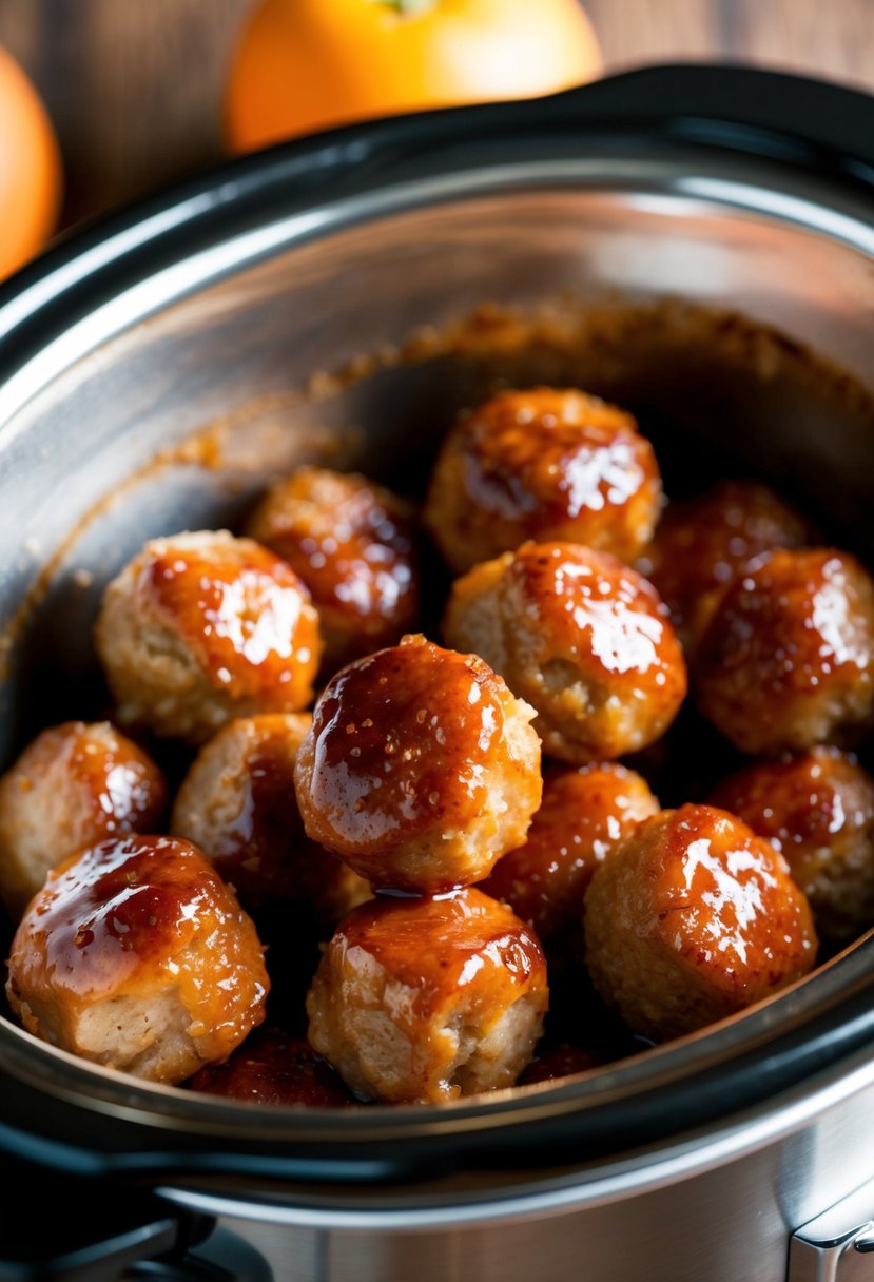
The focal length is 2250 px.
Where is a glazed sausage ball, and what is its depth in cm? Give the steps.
Pixel: (418, 770)
Edges: (415, 636), (423, 892)
Apparent size = √((423 - 415)² + (892 - 636)²) = 256 px
Real size ≈ 3.9 cm
Distance = focal length × real size / apparent size = 2250 × 3.9 / 256 = 34.3 cm
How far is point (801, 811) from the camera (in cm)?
38.2
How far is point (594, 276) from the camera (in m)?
0.447
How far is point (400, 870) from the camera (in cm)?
34.4
